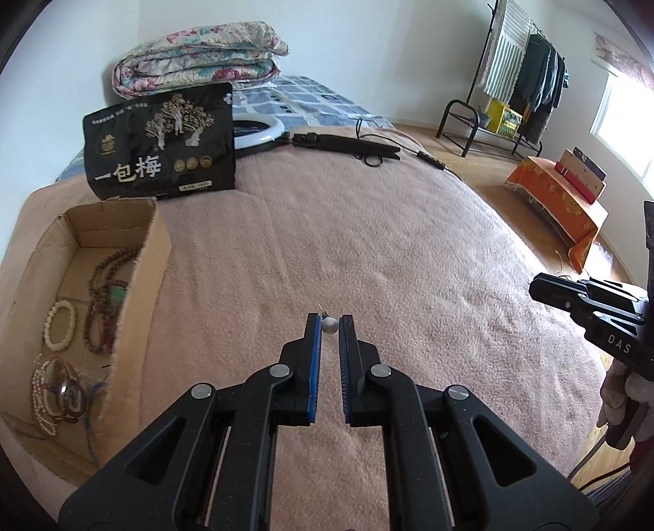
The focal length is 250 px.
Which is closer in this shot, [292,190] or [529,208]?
[292,190]

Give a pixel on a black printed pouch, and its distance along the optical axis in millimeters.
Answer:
(162, 141), 256 millimeters

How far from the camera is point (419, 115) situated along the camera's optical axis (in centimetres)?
180.7

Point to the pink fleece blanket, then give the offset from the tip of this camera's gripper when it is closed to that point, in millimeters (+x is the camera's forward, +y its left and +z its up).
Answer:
[368, 245], offset (160, -48, 49)

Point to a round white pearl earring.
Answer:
(329, 325)

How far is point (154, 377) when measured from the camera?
0.153m

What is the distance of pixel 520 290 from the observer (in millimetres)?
283

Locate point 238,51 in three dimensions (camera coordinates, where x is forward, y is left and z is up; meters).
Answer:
(0.706, 0.350, 0.817)

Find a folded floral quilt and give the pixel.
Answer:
(200, 53)

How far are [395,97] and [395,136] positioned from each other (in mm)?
1434

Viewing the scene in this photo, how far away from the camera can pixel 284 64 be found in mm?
1186

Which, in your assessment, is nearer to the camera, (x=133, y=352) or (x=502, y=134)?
(x=133, y=352)

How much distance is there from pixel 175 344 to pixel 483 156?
93.63 inches

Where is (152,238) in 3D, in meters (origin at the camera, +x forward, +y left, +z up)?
(0.180, 0.151, 0.016)

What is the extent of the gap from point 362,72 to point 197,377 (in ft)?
6.110

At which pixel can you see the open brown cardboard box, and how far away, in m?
(143, 262), 0.163 m

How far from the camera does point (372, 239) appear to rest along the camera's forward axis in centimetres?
29.7

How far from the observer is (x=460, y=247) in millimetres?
317

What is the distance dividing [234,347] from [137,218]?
0.564ft

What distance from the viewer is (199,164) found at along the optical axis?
0.287 metres

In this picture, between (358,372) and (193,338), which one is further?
(193,338)

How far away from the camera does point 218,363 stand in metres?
0.176
